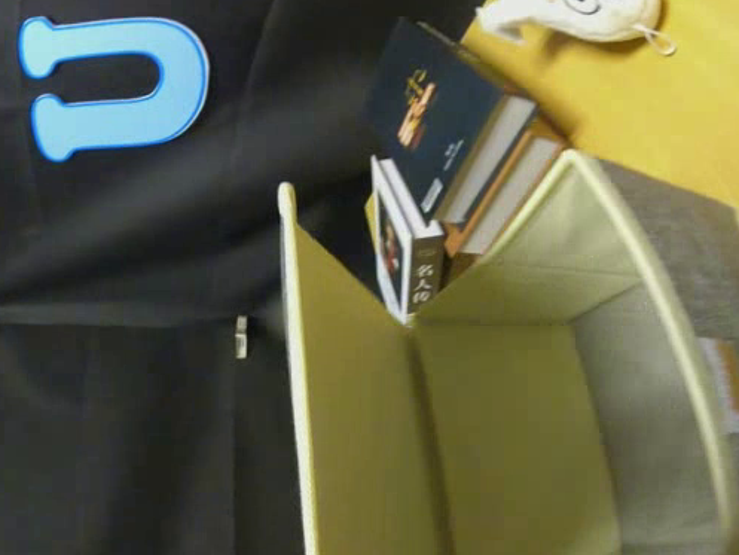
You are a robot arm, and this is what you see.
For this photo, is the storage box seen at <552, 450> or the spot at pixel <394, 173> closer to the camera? the storage box seen at <552, 450>
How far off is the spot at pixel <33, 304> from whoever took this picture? 105.8cm
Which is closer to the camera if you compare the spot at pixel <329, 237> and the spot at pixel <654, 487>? the spot at pixel <654, 487>
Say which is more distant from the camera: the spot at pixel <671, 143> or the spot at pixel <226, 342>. the spot at pixel <226, 342>
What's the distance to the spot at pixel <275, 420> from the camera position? 110.5cm
